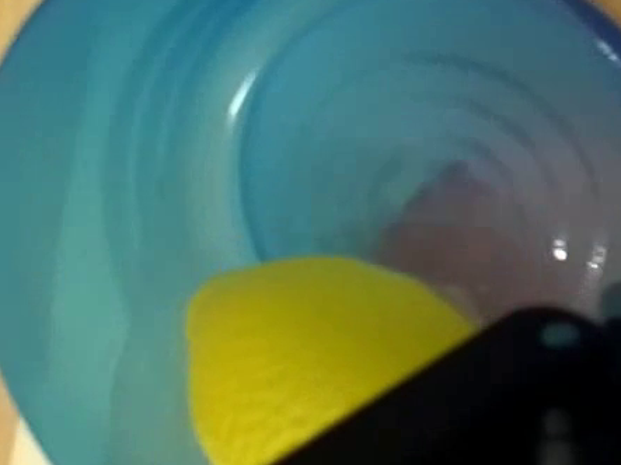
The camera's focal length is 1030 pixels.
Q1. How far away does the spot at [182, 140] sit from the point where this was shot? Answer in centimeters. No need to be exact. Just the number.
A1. 20

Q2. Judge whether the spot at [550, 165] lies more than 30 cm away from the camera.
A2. no

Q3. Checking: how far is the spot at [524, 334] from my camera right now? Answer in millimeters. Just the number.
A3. 116

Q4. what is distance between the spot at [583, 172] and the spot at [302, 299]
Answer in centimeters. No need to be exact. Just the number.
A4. 6

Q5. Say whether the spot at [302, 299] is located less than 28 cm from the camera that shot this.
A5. yes

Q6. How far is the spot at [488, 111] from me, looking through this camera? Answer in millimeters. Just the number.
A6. 187

